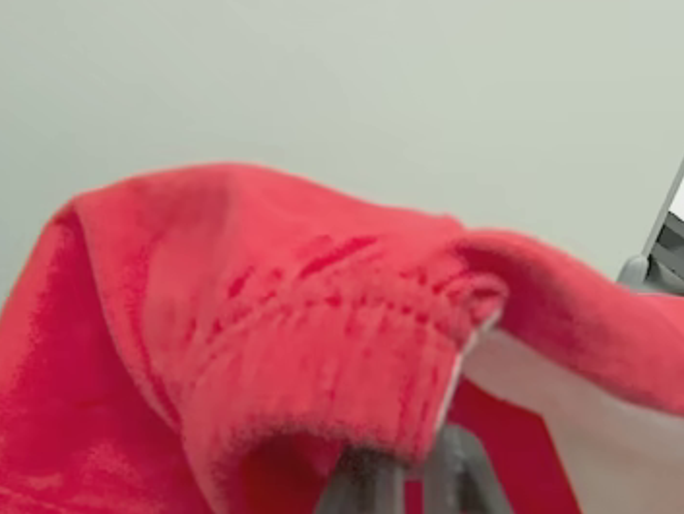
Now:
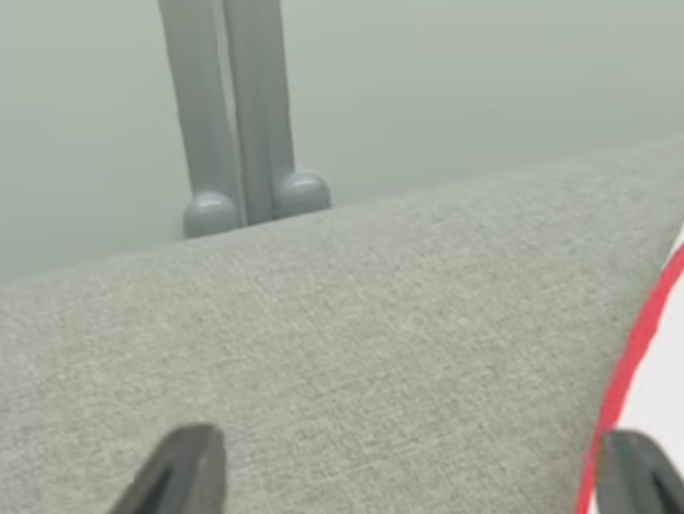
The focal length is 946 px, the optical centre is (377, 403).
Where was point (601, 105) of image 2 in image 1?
hidden
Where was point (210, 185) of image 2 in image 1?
out of view
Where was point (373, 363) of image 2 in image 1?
out of view
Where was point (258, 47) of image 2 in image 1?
out of view
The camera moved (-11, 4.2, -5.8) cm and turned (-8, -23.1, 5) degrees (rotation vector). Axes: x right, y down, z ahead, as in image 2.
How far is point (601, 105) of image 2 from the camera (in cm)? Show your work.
Same point in image 1: hidden, so can't triangulate
Estimated depth ~ 76.0 cm
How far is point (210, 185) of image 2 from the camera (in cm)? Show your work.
Same point in image 1: out of view, so can't triangulate
Estimated depth ~ 67.0 cm
